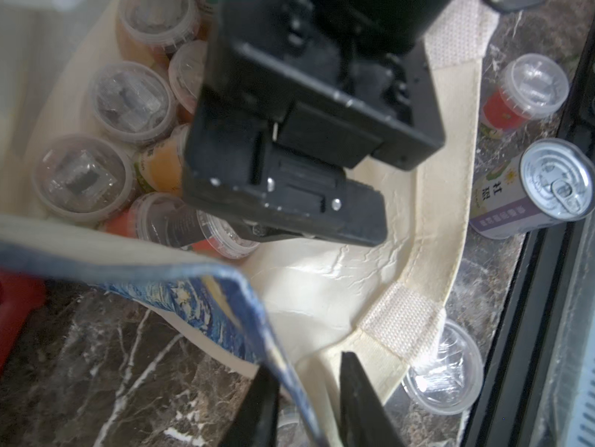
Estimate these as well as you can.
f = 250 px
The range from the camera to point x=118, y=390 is 252 mm.
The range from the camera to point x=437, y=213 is 141 mm.
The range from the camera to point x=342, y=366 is 84 mm.
